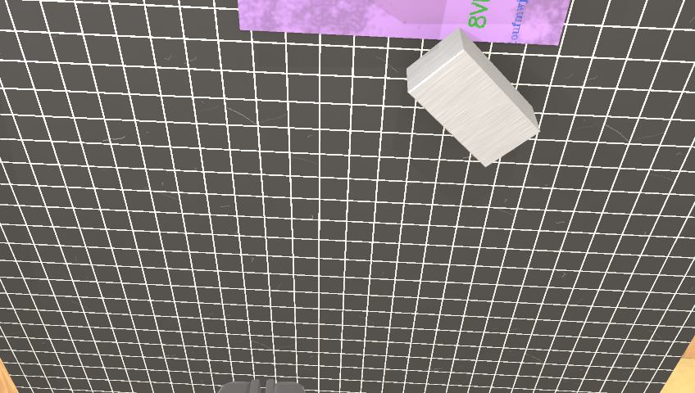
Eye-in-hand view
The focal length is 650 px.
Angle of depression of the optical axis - 49°
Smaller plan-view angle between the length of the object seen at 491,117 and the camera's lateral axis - 46°
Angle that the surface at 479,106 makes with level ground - 0°
